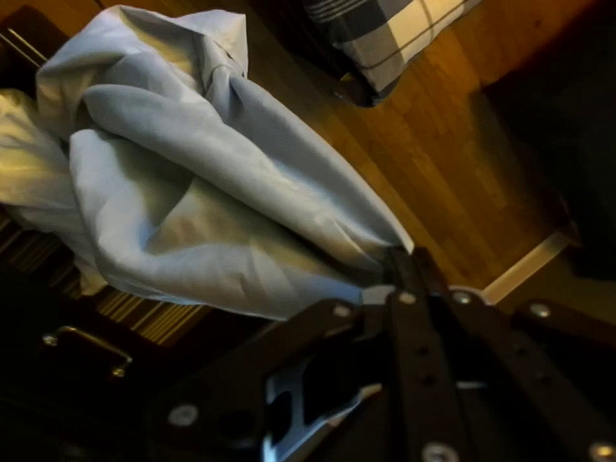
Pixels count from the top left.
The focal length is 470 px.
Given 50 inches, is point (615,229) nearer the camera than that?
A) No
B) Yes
A
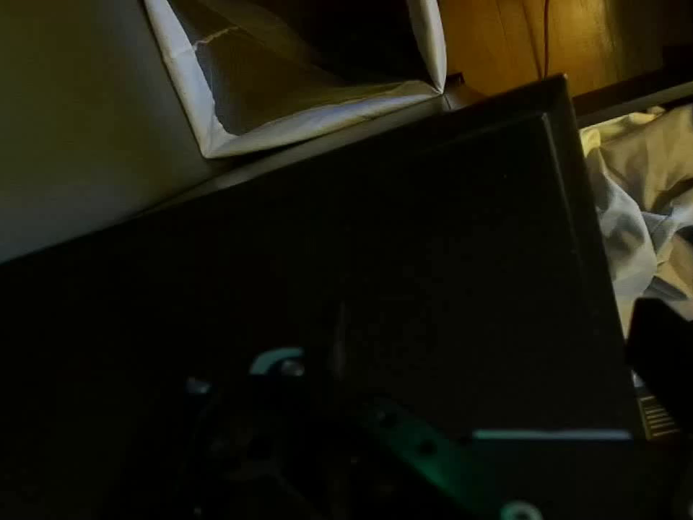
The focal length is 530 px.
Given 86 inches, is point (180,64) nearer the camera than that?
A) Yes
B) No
A
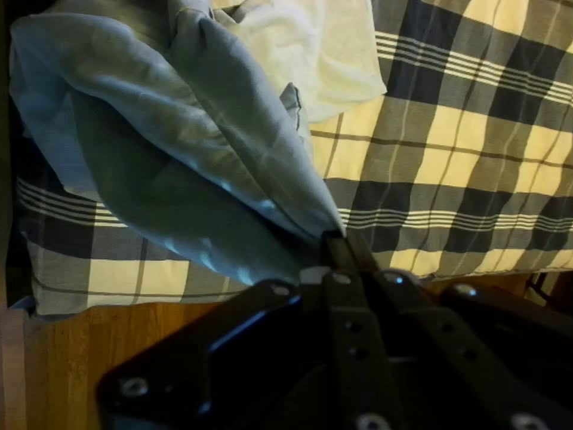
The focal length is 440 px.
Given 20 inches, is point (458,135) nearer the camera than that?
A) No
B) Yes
A
